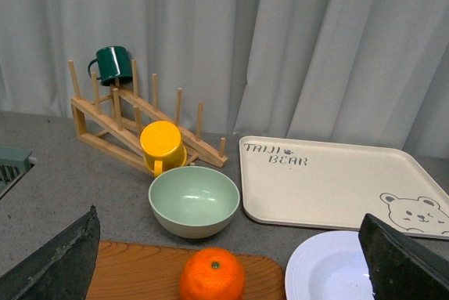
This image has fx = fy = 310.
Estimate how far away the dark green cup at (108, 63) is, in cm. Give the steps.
Physical span ~ 7.9 cm
Endpoints: (107, 47), (111, 84)
Span in pixels = sqrt((111 - 107)**2 + (84 - 47)**2) = 37 px
Distance from the camera = focal length * physical span / span in pixels = 310 * 7.9 / 37 = 66.2 cm
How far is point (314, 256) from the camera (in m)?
0.420
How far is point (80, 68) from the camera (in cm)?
71.3
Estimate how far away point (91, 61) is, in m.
0.696
